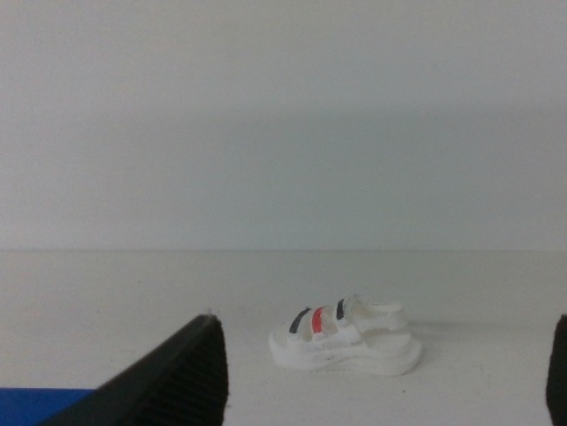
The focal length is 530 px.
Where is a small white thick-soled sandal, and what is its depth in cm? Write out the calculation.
Position in the image: (344, 337)
Edges: (274, 330), (416, 339)
Span in the image = sqrt((416 - 274)^2 + (339 - 330)^2) = 142 px
Real span ≈ 12.3 cm
Distance from the camera = focal length * real span / span in the image = 530 * 12.3 / 142 = 45.9 cm
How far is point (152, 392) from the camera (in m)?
0.09
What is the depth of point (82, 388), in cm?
43.5
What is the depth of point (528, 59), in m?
0.59
